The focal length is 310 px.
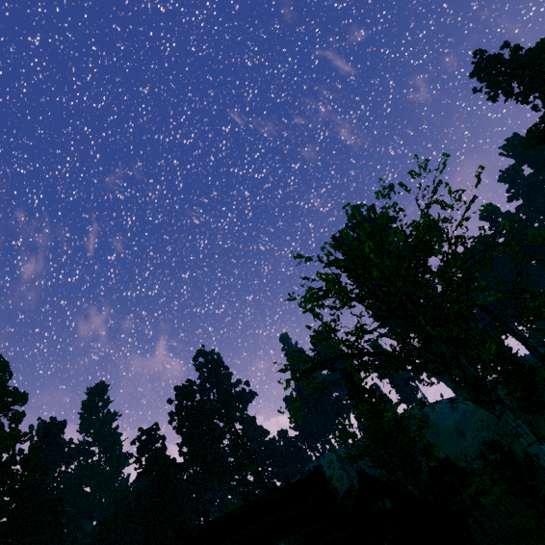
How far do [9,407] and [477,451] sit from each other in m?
90.3

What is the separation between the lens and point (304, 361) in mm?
14323

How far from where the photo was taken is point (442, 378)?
1235cm

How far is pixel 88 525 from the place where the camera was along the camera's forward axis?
245ft

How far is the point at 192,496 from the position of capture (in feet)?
204

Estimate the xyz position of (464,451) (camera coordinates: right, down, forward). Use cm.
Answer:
(4112, 3838, 6473)

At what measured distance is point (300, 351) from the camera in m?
15.3

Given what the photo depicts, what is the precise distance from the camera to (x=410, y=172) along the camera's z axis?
588 inches

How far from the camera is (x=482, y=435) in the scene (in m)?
68.0

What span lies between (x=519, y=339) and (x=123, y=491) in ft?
314

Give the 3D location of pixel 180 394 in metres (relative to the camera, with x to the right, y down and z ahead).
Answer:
(-21.44, 28.49, 70.16)

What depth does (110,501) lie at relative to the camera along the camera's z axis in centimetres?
7202

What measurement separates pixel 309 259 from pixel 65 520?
98.5 m

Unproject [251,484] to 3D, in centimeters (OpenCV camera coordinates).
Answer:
(-471, 4825, 6753)

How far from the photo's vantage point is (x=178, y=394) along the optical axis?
236 feet
